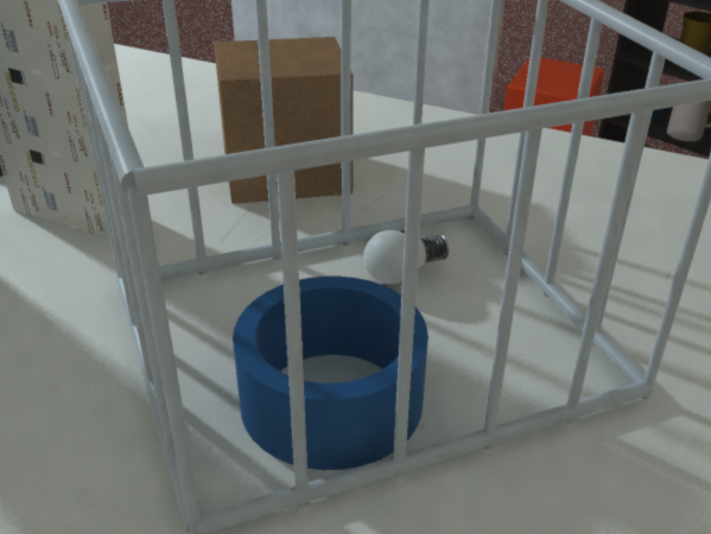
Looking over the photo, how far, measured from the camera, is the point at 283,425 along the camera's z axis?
0.39 m

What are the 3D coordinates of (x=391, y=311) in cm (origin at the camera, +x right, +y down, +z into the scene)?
(1.9, 2.4, 43.5)

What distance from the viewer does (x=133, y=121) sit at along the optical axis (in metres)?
0.73

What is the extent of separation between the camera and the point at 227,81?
0.56m

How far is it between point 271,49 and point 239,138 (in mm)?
76

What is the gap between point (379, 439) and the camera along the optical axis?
1.308ft

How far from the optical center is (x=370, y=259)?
515mm

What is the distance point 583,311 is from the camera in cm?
50.9

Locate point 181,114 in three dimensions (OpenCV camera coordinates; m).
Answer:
(-0.099, -0.087, 0.476)

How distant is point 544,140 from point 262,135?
25.9 cm

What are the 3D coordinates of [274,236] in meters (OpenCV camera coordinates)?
(-0.053, -0.020, 0.544)

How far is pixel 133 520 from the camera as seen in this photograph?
377 millimetres

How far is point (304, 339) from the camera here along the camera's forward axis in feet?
1.52

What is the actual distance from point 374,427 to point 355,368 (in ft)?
0.25

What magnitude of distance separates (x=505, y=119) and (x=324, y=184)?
323mm

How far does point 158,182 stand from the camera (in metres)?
0.27
